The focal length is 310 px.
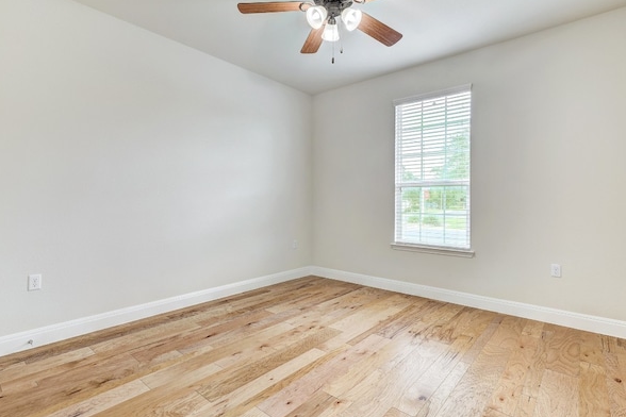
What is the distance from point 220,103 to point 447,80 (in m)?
2.51

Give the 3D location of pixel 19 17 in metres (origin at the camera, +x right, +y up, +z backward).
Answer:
(-2.13, 1.39, -2.31)

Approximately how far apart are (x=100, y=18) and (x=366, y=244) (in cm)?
353

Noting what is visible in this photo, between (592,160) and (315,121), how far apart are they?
3213 millimetres

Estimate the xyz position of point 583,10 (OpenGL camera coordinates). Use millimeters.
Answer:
(2194, 1608, -2480)

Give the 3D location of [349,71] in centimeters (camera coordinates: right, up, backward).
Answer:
(45, 165, -377)

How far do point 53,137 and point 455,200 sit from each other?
12.0ft

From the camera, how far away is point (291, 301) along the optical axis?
3.44 metres

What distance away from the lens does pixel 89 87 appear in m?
2.64

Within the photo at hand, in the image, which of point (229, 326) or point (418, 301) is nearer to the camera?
point (229, 326)

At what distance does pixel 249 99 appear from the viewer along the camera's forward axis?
3.85 m

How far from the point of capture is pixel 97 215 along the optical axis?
2.69 metres

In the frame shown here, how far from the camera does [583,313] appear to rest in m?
2.63

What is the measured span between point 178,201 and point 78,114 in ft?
3.54

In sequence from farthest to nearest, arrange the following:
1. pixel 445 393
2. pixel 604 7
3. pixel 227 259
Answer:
pixel 227 259 → pixel 604 7 → pixel 445 393

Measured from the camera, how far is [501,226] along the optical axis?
3.04 m

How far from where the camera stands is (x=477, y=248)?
3184 mm

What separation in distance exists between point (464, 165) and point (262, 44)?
2.41 m

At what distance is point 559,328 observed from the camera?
2.66m

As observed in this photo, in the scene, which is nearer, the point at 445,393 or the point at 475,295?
the point at 445,393

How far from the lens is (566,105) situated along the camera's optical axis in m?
2.68

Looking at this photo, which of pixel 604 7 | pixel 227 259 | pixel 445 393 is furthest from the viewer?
pixel 227 259

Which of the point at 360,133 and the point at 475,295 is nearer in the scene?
the point at 475,295
